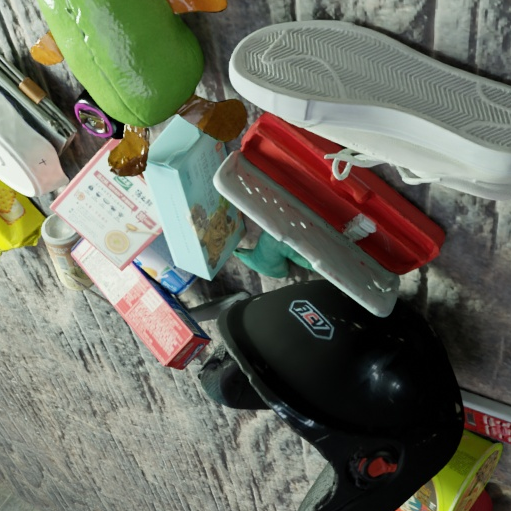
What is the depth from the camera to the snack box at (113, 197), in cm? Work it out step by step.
Edge pixels: (79, 172), (155, 238)
Physical span across the view: about 11.5 cm
Span in the image = sqrt((155 - 79)^2 + (238 - 172)^2) = 101 px
Focal length: about 920 px
Depth = focal length * physical span / span in the image = 920 * 11.5 / 101 = 104.8 cm
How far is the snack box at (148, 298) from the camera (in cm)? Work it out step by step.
Edge pixels: (82, 238), (190, 363)
Physical span across the view: about 20.5 cm
Span in the image = sqrt((190 - 82)^2 + (363 - 238)^2) = 165 px
Depth = focal length * physical span / span in the image = 920 * 20.5 / 165 = 114.3 cm
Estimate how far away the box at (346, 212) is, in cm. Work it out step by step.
Edge pixels: (244, 134), (419, 266)
Physical span across the view: about 19.7 cm
Span in the image = sqrt((419 - 244)^2 + (266 - 134)^2) = 219 px
Depth = focal length * physical span / span in the image = 920 * 19.7 / 219 = 82.8 cm
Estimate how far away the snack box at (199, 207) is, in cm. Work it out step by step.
Edge pixels: (175, 114), (211, 279)
Physical span across the view: about 17.4 cm
Span in the image = sqrt((211 - 175)^2 + (279 - 114)^2) = 169 px
Depth = focal length * physical span / span in the image = 920 * 17.4 / 169 = 94.7 cm
